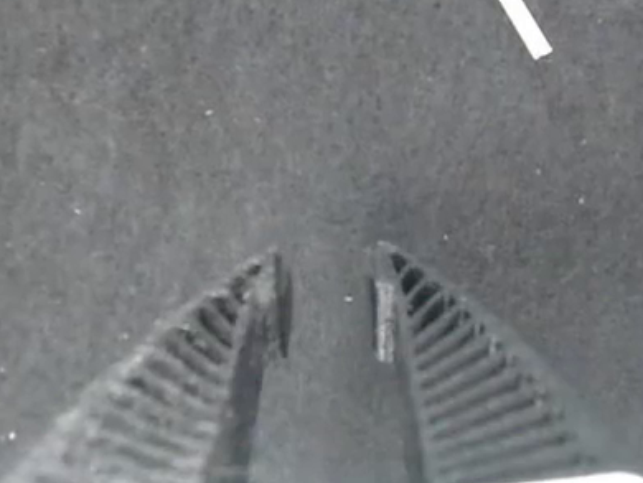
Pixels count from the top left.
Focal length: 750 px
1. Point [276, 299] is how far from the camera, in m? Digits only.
0.12
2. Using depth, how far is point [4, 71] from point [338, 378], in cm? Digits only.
9
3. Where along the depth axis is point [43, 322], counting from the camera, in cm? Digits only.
16
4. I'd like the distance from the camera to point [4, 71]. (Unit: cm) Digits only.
15
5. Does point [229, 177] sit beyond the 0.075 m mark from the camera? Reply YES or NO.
YES
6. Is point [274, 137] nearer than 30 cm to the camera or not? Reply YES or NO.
YES
